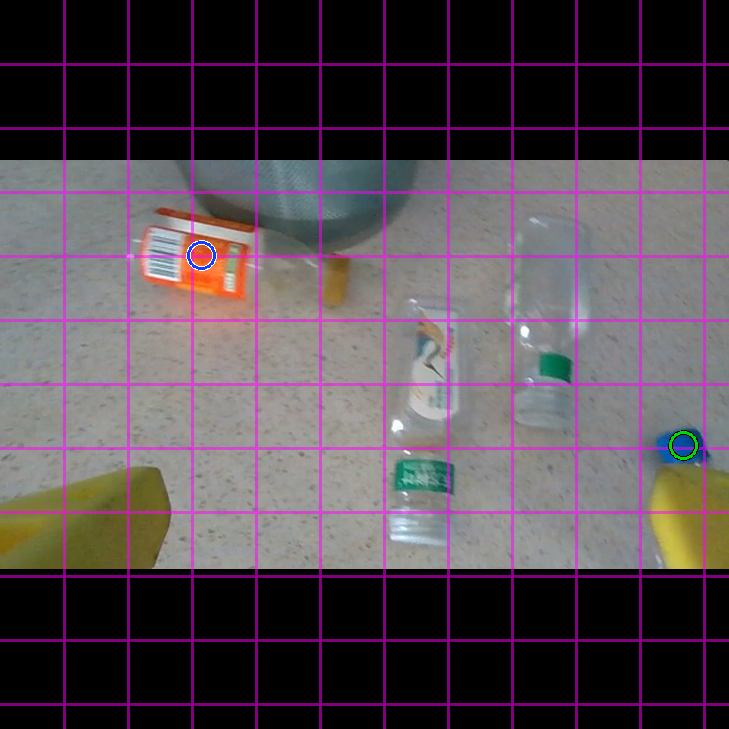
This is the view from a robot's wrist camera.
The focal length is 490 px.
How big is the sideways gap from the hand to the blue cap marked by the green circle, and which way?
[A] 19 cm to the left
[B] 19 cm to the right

[B] 19 cm to the right

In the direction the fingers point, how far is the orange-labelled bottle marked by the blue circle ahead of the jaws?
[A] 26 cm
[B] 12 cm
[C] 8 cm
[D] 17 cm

[A] 26 cm

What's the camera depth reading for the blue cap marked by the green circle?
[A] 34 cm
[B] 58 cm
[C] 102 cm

[A] 34 cm

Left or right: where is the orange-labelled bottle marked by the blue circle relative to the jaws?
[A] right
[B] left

[B] left

